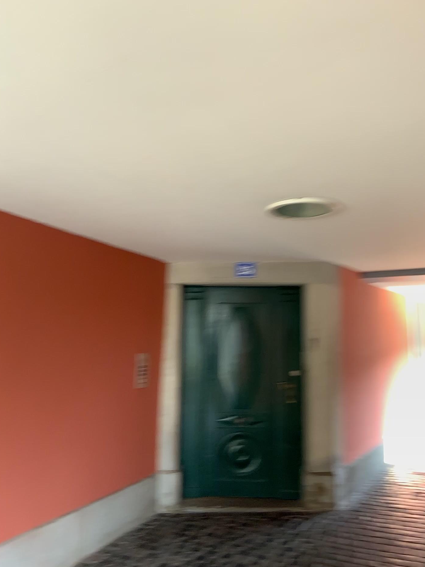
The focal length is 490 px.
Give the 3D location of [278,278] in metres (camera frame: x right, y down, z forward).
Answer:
(0.59, -0.05, 4.35)

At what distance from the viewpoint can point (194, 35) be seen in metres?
1.14

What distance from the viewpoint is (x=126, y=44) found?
1.17 m

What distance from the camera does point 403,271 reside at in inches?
187

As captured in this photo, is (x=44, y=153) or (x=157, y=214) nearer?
(x=44, y=153)

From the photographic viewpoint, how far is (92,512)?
3.26m

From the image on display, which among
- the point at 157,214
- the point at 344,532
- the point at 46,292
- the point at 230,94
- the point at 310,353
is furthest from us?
the point at 310,353

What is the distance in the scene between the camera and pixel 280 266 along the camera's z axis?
4198 millimetres

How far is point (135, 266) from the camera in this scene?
3.82 metres

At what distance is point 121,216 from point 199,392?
2.12 metres

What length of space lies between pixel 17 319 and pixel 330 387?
2607 mm

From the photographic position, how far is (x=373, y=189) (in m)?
2.26

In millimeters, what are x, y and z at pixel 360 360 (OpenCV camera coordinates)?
(1418, 735, 4670)

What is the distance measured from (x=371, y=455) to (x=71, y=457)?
117 inches

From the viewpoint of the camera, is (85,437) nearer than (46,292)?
No

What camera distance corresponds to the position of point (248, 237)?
128 inches

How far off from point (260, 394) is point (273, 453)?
515 mm

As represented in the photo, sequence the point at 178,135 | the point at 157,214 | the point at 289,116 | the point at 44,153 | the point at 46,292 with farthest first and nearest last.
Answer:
the point at 46,292 → the point at 157,214 → the point at 44,153 → the point at 178,135 → the point at 289,116

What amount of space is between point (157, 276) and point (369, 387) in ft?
7.89

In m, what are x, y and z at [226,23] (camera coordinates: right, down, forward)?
(0.03, -0.59, 1.10)

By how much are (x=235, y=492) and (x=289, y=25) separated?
13.0 feet

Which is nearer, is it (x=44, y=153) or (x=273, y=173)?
(x=44, y=153)

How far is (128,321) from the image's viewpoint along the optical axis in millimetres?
3741
